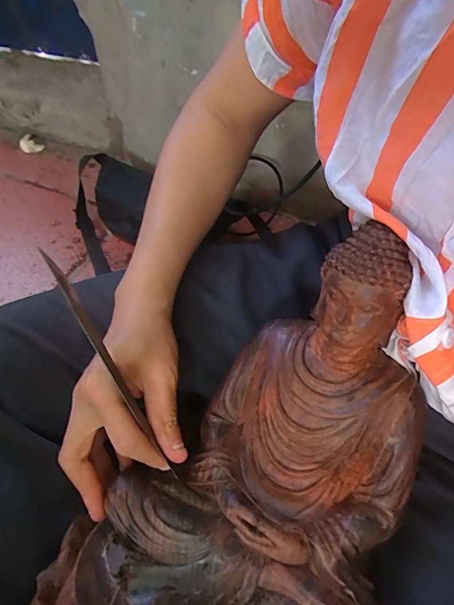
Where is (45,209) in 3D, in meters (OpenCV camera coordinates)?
(-0.338, -0.173, 0.721)

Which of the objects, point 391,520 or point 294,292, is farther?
point 294,292

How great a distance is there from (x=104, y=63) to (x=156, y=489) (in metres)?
0.713

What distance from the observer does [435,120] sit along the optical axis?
187 millimetres

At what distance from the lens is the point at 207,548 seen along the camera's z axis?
23.5 cm

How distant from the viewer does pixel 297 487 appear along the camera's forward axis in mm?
257

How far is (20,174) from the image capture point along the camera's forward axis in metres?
0.779

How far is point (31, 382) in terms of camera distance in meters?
0.306

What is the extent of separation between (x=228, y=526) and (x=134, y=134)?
2.373 feet

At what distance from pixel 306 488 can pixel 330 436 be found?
4.6 centimetres

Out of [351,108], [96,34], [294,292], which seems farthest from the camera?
[96,34]

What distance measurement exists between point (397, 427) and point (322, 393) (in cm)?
4.9

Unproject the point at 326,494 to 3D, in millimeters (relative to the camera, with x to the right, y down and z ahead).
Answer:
(66, 127, 256)

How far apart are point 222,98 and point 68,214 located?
492 millimetres

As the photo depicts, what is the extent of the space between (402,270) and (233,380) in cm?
14.3

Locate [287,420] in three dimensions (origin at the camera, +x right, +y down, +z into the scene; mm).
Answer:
(39, 76, 250)

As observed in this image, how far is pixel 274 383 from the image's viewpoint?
25.7 centimetres

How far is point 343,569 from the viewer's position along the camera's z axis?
23.4 cm

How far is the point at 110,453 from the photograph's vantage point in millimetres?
288

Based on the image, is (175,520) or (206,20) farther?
(206,20)

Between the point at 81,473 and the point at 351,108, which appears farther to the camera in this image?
the point at 81,473

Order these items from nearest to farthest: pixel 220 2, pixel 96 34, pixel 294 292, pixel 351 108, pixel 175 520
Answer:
pixel 351 108, pixel 175 520, pixel 294 292, pixel 220 2, pixel 96 34

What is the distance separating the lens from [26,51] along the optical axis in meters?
0.895
